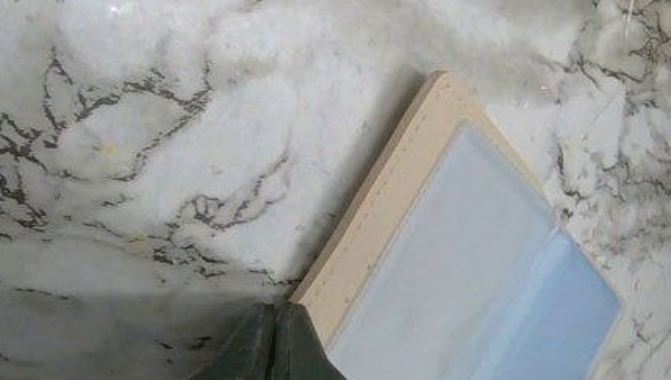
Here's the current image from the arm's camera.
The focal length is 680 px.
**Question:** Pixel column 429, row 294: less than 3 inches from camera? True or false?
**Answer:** False

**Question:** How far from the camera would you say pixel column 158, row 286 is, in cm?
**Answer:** Looks like 13.1 centimetres.

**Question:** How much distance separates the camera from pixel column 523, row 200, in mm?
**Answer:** It's about 207 millimetres away.

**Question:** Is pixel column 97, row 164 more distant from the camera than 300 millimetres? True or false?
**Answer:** False

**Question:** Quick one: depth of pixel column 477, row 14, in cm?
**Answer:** Depth: 17.5 centimetres.

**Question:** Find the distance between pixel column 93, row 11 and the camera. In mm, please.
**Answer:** Approximately 111 millimetres.

